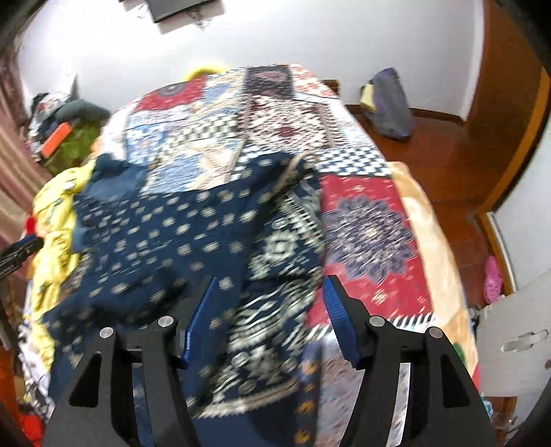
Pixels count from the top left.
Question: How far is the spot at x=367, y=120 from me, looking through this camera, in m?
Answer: 1.184m.

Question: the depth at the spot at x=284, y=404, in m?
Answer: 0.131m.

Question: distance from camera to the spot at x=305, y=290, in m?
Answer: 0.195m.

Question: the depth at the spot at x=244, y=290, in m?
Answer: 0.205m.

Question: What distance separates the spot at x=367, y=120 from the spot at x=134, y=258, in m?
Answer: 1.486m.

